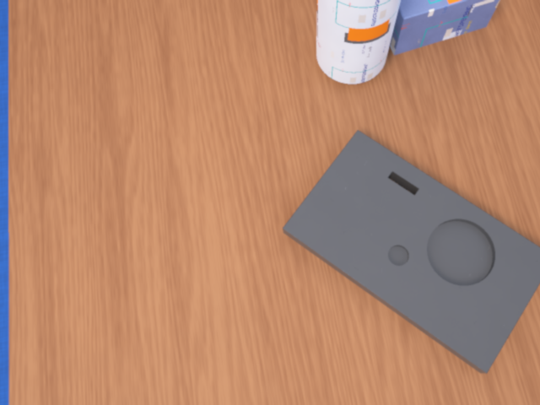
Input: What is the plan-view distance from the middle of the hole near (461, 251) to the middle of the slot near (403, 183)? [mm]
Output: 59mm
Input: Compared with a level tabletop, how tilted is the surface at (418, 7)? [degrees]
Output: 0 deg
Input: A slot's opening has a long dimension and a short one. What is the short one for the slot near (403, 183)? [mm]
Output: 6mm
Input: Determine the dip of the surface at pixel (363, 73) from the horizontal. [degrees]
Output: 90 deg
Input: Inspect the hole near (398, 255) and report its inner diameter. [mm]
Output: 14mm
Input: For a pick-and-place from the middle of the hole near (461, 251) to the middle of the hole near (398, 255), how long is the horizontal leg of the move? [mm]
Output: 41mm
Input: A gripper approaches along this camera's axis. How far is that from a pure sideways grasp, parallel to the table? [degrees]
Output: 72 deg
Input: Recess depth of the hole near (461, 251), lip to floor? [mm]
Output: 5mm
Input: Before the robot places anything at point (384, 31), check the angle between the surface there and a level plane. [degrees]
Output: 89 deg
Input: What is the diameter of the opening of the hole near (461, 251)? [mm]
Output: 44mm
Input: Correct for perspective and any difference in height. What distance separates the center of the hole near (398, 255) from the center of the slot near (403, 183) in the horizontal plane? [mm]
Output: 50mm
